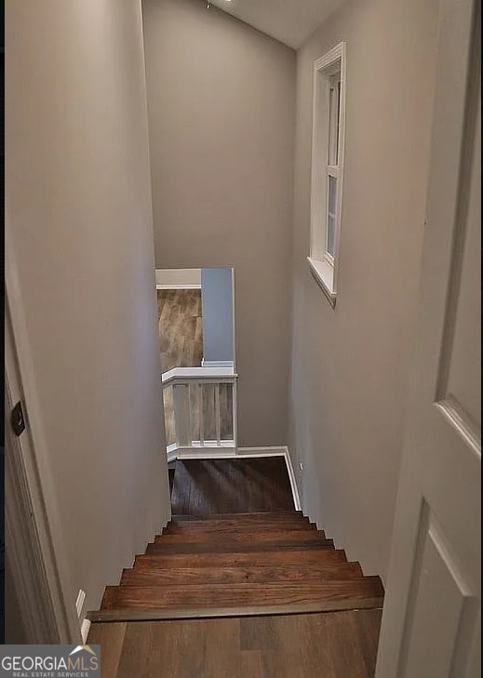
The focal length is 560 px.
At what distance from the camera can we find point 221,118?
433 cm

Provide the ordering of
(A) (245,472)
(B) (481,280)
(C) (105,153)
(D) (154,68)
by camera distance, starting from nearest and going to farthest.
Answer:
(B) (481,280)
(C) (105,153)
(D) (154,68)
(A) (245,472)

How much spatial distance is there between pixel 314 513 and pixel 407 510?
273 centimetres

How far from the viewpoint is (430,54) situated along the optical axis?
1.53 metres

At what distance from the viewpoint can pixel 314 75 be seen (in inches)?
137

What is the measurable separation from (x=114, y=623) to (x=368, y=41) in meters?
2.31

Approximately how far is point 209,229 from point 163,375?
1.51m

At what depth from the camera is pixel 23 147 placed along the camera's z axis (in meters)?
1.27

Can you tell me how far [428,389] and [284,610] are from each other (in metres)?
1.19

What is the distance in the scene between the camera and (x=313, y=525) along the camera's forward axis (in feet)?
11.9

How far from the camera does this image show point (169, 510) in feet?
13.4

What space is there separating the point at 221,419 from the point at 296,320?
1.82 m

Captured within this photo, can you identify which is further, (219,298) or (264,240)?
(219,298)

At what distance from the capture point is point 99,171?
6.63 ft

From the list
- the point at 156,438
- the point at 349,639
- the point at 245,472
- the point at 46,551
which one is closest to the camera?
the point at 46,551

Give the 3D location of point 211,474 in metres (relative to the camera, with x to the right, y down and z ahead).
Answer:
(-0.27, 1.24, 5.18)

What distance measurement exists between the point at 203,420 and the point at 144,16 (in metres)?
3.53

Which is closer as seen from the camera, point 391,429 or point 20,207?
point 20,207

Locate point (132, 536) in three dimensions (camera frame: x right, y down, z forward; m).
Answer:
(-0.51, 0.92, 2.64)

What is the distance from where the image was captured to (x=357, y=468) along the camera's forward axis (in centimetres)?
247

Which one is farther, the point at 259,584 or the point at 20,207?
the point at 259,584

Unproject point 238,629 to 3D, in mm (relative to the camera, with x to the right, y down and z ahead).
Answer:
(-9, 939, 1827)

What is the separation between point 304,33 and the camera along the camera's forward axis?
11.8 feet
